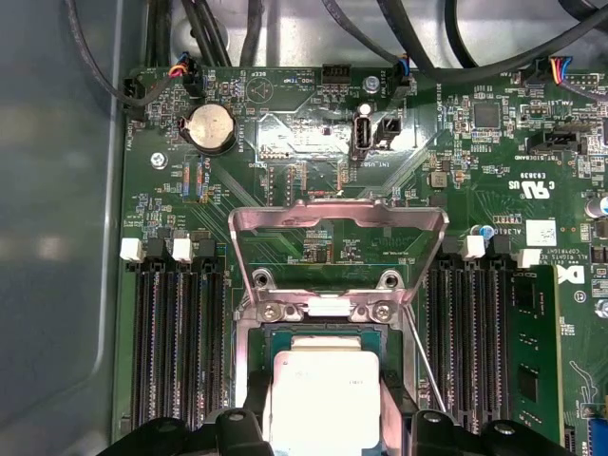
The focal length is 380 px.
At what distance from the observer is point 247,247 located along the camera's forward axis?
16.5 cm

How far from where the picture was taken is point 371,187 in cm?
16.6

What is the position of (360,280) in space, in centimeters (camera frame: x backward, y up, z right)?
(-16.3, -2.1, 2.5)

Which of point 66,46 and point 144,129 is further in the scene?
point 144,129

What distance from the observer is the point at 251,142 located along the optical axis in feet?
0.551

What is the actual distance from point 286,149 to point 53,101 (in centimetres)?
8.8

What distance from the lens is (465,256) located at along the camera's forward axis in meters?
0.147

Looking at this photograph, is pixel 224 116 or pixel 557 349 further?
pixel 224 116

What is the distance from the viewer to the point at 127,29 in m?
0.174

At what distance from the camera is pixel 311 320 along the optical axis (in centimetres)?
15.8

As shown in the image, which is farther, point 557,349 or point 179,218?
point 179,218

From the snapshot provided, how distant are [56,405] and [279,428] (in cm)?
8.1

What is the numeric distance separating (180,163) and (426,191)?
4.30 inches

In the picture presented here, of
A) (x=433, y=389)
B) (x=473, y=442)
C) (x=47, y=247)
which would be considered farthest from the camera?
(x=433, y=389)

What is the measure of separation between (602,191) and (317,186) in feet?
0.415

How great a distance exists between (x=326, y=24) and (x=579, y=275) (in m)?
0.165

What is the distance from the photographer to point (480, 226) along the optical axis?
0.538 ft

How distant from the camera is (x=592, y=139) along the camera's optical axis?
0.167 m

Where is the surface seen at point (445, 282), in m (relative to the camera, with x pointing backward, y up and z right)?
(-0.159, -0.021, 0.061)

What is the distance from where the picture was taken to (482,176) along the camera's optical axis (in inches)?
6.54

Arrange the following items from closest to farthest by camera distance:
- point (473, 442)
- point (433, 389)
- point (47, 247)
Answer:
point (473, 442) < point (47, 247) < point (433, 389)

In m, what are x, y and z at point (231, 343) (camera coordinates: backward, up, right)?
(-0.160, -0.047, -0.030)
